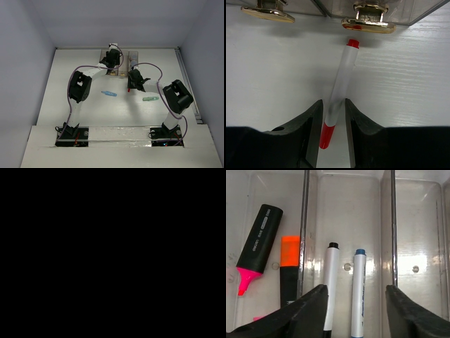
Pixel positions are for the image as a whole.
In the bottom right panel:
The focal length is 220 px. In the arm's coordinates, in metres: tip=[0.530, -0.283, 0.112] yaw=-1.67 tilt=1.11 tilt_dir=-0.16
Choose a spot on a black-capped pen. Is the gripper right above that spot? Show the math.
Black-capped pen: at (331, 275)
Where the gripper would land: (350, 297)
Error right in the picture: about -0.020 m
Error up in the picture: about 0.023 m
Picture right, in the arm's axes = (cos(yaw), sin(yaw)) = (cos(-1.67), sin(-1.67)) = (-0.099, -0.995)
Picture up, in the arm's axes = (-sin(yaw), cos(yaw)) = (0.995, -0.099)
Move = error right * picture right + error up * picture up = -0.020 * (-0.099, -0.995) + 0.023 * (0.995, -0.099) = (0.025, 0.018) m
Target = tip + move = (0.530, -0.283) + (0.025, 0.018) = (0.555, -0.265) m
Distance to move = sqrt(0.025^2 + 0.018^2) = 0.031 m
Lined up (within 0.02 m)? 0.031 >= 0.02, so no
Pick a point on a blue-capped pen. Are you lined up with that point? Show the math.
Blue-capped pen: at (358, 306)
Where the gripper would land: (350, 297)
Error right in the picture: about 0.008 m
Error up in the picture: about -0.009 m
Picture right, in the arm's axes = (cos(yaw), sin(yaw)) = (cos(-1.67), sin(-1.67)) = (-0.099, -0.995)
Picture up, in the arm's axes = (-sin(yaw), cos(yaw)) = (0.995, -0.099)
Move = error right * picture right + error up * picture up = 0.008 * (-0.099, -0.995) + (-0.009) * (0.995, -0.099) = (-0.010, -0.007) m
Target = tip + move = (0.530, -0.283) + (-0.010, -0.007) = (0.520, -0.290) m
Distance to move = sqrt((-0.010)^2 + (-0.007)^2) = 0.012 m
Lined up (within 0.02 m)? 0.012 < 0.02, so yes
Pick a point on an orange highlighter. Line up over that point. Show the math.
Orange highlighter: at (289, 271)
Where the gripper would land: (350, 297)
Error right in the picture: about -0.062 m
Error up in the picture: about 0.026 m
Picture right, in the arm's axes = (cos(yaw), sin(yaw)) = (cos(-1.67), sin(-1.67)) = (-0.099, -0.995)
Picture up, in the arm's axes = (-sin(yaw), cos(yaw)) = (0.995, -0.099)
Move = error right * picture right + error up * picture up = -0.062 * (-0.099, -0.995) + 0.026 * (0.995, -0.099) = (0.032, 0.059) m
Target = tip + move = (0.530, -0.283) + (0.032, 0.059) = (0.562, -0.224) m
Distance to move = sqrt(0.032^2 + 0.059^2) = 0.067 m
Lined up already (within 0.02 m)? 0.067 >= 0.02, so no
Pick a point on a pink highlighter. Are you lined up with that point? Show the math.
Pink highlighter: at (257, 248)
Where the gripper would land: (350, 297)
Error right in the picture: about -0.095 m
Error up in the picture: about 0.049 m
Picture right, in the arm's axes = (cos(yaw), sin(yaw)) = (cos(-1.67), sin(-1.67)) = (-0.099, -0.995)
Picture up, in the arm's axes = (-sin(yaw), cos(yaw)) = (0.995, -0.099)
Move = error right * picture right + error up * picture up = -0.095 * (-0.099, -0.995) + 0.049 * (0.995, -0.099) = (0.058, 0.090) m
Target = tip + move = (0.530, -0.283) + (0.058, 0.090) = (0.588, -0.193) m
Distance to move = sqrt(0.058^2 + 0.090^2) = 0.107 m
Lined up (within 0.02 m)? 0.107 >= 0.02, so no
